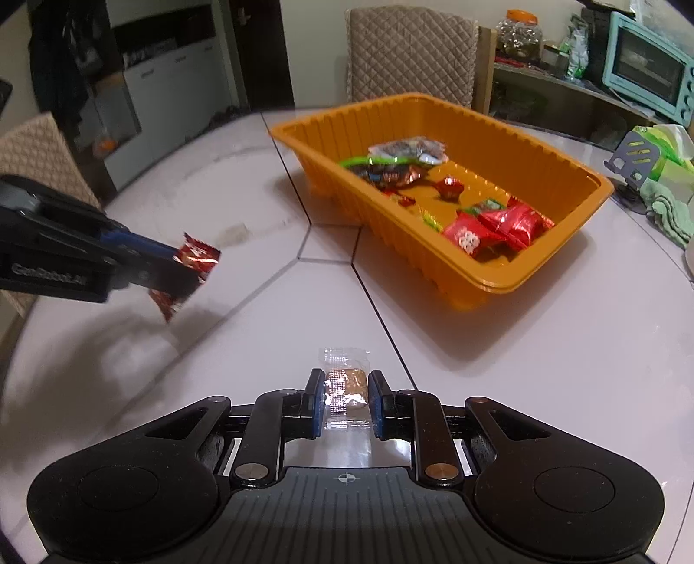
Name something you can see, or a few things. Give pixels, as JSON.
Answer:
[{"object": "clear-wrapped brown biscuit", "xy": [347, 384]}, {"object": "toaster oven", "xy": [651, 74]}]

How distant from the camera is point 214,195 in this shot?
34.0 centimetres

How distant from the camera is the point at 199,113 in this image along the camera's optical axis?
7.213 ft

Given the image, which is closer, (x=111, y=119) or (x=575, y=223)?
(x=575, y=223)

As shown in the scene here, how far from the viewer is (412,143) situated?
0.331 meters

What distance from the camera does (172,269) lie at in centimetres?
15.8

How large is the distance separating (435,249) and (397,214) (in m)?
0.034

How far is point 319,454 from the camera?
163mm

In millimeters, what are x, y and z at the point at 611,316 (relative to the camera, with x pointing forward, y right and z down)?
(201, 217, 13)

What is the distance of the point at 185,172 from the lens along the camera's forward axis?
1.291 ft

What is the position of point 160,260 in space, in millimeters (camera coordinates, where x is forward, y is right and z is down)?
(149, -98, -21)

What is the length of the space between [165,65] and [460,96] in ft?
7.046

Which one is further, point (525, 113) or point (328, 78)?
point (328, 78)

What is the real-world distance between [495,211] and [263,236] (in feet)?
0.665

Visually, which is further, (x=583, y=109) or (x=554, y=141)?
(x=583, y=109)

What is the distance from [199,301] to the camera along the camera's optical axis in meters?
0.240

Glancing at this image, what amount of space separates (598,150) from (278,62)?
9.294 feet

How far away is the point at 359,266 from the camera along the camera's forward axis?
0.250 metres
